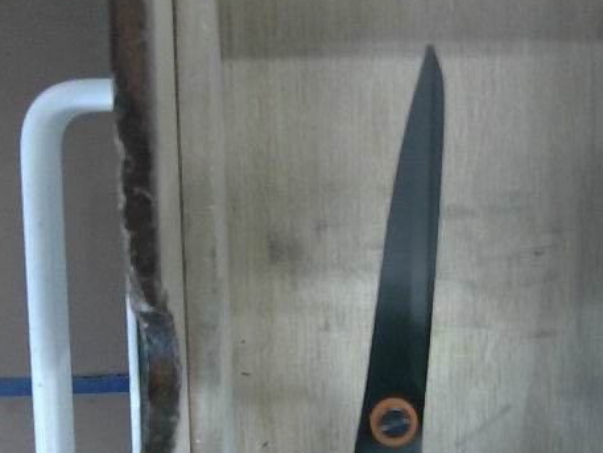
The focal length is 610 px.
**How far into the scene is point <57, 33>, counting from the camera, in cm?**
32.7 centimetres

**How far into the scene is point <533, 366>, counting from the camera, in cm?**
22.6 centimetres

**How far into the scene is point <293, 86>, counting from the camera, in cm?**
22.2 centimetres

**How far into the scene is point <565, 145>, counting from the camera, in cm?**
22.5 centimetres

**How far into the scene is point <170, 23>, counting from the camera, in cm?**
17.7 centimetres

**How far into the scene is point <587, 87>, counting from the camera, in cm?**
22.5 centimetres

